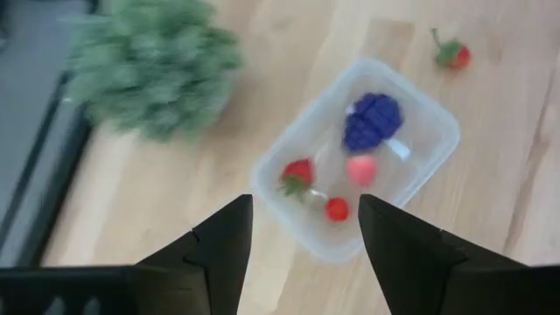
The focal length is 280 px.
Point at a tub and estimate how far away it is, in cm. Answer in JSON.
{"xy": [359, 157], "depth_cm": 27.7}
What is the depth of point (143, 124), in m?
0.244
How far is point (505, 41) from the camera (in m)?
0.296
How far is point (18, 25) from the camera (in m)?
0.431
